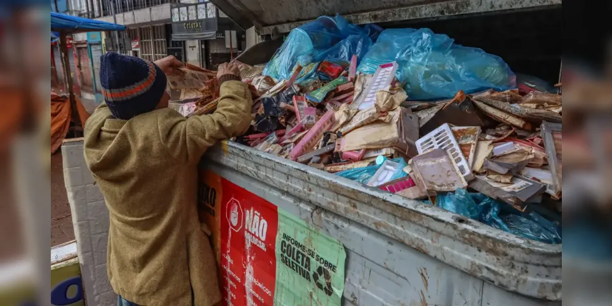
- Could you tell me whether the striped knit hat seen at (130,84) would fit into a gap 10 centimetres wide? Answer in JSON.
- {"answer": false}
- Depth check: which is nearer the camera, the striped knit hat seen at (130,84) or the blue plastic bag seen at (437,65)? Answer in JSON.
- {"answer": "striped knit hat"}
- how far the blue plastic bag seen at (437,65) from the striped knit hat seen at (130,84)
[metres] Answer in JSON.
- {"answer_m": 1.225}
